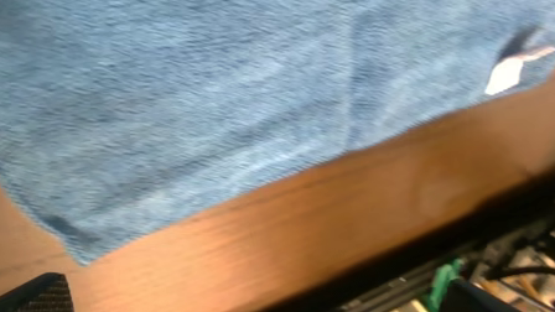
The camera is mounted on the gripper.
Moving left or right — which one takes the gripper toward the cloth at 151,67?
Left.
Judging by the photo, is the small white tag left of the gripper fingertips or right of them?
Right.
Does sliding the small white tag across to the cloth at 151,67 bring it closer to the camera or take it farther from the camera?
Closer.
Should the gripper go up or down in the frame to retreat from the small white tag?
Down.
